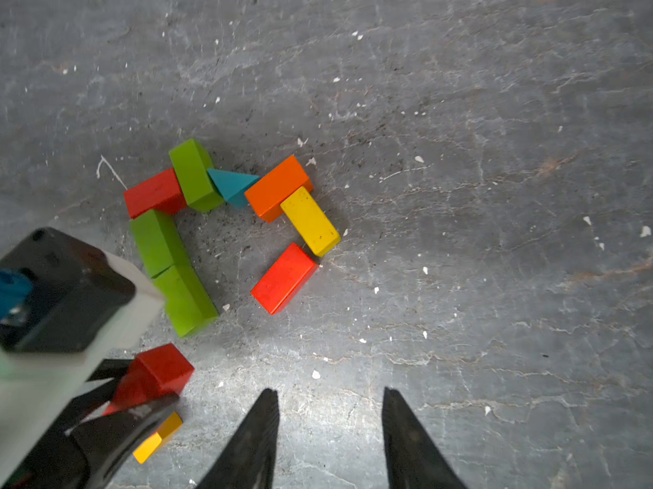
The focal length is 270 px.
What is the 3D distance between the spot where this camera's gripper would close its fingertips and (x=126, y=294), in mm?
87

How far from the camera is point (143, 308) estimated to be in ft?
0.39

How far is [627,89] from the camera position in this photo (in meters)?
0.25

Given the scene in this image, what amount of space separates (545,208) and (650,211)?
0.09 meters

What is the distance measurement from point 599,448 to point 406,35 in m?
0.41

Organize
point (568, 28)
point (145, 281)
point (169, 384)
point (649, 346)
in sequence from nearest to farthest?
point (145, 281) < point (169, 384) < point (649, 346) < point (568, 28)

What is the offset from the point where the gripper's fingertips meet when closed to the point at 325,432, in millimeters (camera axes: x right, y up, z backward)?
(-4, -116, -165)

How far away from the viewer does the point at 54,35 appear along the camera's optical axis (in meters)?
0.37

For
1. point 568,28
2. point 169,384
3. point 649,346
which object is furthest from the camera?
point 568,28

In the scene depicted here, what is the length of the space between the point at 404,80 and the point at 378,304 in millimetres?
220

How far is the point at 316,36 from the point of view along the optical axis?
30.9 cm

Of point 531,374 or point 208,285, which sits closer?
point 531,374

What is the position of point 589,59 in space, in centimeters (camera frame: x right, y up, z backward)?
(26.0, 17.0, -26.2)

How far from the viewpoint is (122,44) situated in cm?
34.9

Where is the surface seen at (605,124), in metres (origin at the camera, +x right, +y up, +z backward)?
(0.267, 0.107, -0.253)

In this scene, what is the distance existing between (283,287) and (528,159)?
0.26m

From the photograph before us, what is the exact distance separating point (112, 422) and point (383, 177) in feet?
0.87

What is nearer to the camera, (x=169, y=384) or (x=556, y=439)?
(x=169, y=384)

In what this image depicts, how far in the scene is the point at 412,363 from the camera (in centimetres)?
25.6

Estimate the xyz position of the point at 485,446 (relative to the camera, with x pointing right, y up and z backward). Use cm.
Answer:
(14.2, -16.8, -23.9)

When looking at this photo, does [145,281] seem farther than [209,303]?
No

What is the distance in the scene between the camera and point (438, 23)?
0.951 feet

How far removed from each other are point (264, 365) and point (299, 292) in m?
0.08

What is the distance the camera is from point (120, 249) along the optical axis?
317 millimetres

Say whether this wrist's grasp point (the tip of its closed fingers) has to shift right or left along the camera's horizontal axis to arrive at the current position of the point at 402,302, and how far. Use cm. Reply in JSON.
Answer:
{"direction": "right", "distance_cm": 7.0}

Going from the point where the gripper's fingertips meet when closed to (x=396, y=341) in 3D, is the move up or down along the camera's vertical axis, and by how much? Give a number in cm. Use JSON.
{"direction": "down", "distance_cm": 3.6}

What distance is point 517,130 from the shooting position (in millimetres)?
265
